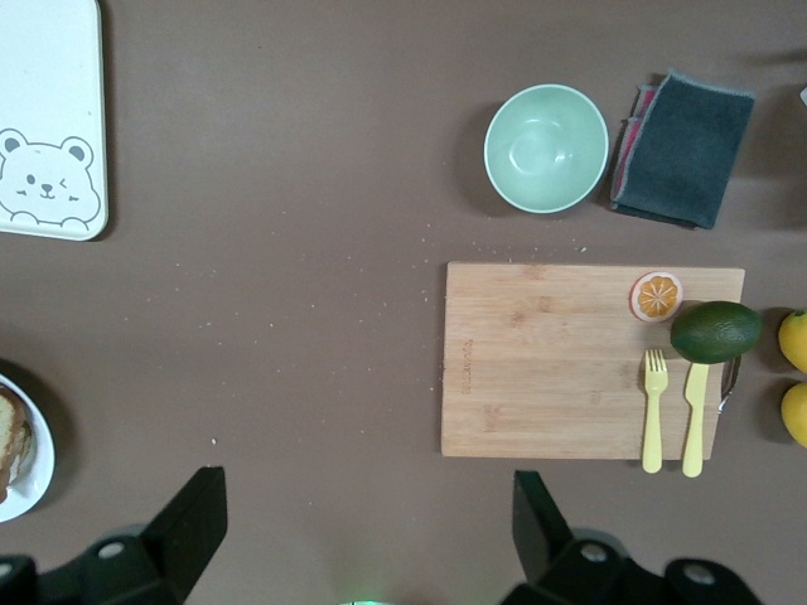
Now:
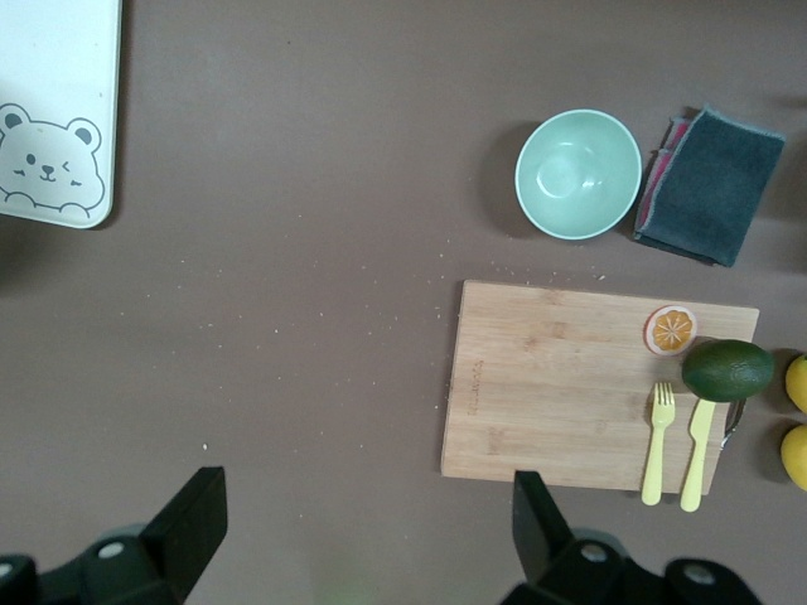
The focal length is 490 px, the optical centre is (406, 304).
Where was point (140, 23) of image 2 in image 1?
[120, 42]
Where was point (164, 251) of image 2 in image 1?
[160, 256]
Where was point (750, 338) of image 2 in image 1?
[738, 298]
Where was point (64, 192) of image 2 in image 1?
[64, 207]
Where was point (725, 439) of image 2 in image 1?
[723, 402]
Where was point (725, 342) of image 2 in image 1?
[711, 304]
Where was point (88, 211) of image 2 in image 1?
[87, 223]
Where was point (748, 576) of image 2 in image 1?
[759, 539]
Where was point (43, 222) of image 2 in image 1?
[46, 237]
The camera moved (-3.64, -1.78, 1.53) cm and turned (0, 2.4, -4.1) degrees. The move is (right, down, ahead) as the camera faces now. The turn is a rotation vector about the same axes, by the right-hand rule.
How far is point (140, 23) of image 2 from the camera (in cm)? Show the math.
Same point in image 1: (120, 42)
Lens distortion: small
Corrected for the turn = (120, 42) rotated by (0, -2.4, 4.1) degrees = (112, 14)
Disparity in x = 112 - 140 = -28 px
Pixels from centre = 112 - 406 = -294 px
Depth = (focal length · move right - pixels from centre · move ahead) / disparity = (490 · (-3.64) - (-294) · 1.53) / (-28) = (-1783.6 - (-449.82)) / (-28) = -1333.78 / (-28) = 47.6 cm
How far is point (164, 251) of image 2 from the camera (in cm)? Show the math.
Same point in image 1: (160, 256)
Lens distortion: small
Corrected for the turn = (160, 256) rotated by (0, -2.4, 4.1) degrees = (138, 236)
Disparity in x = 138 - 164 = -26 px
Pixels from centre = 138 - 406 = -268 px
Depth = (focal length · move right - pixels from centre · move ahead) / disparity = (490 · (-3.64) - (-268) · 1.53) / (-26) = (-1783.6 - (-410.04)) / (-26) = -1373.56 / (-26) = 52.8 cm
